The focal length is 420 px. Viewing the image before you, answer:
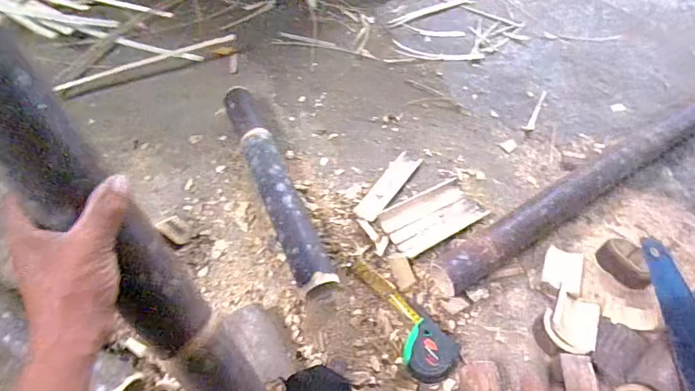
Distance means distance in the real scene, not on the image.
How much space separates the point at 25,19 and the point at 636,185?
4.553ft

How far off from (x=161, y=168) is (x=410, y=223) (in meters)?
0.51

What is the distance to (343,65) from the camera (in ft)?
3.42

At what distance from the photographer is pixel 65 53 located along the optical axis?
3.213 feet

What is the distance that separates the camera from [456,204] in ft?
2.65

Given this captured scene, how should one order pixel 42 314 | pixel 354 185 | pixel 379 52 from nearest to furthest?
pixel 42 314 → pixel 354 185 → pixel 379 52

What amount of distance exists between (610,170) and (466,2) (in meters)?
0.65

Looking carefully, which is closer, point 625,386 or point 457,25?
point 625,386

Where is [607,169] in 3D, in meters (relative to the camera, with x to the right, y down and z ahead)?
(0.505, -0.050, 0.813)

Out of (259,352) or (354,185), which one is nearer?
(259,352)

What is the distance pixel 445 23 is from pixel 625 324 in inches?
32.74

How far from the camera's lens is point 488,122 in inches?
37.13

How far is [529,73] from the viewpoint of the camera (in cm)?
101.7

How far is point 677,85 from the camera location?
3.269 ft

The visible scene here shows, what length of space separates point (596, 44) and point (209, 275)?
1086 mm

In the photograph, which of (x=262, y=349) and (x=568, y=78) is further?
(x=568, y=78)

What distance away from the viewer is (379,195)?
0.82 metres

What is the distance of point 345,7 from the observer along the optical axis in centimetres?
116.6

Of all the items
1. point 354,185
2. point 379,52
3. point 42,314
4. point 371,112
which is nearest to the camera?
point 42,314

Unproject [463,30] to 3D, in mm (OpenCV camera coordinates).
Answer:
(306, -437, 1109)

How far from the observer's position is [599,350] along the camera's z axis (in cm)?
64.9

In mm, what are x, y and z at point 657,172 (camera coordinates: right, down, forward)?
(633, -47, 855)
